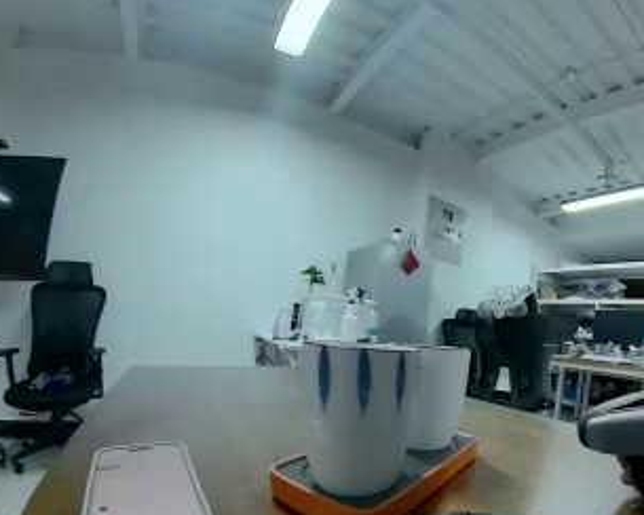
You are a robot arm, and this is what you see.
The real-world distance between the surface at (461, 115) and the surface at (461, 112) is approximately 0.03 m.
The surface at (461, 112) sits 2.96 m from the camera.
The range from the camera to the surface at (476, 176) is 3.41 m.
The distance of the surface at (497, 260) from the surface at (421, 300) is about 1.56 m.
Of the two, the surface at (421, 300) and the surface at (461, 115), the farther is the surface at (461, 115).
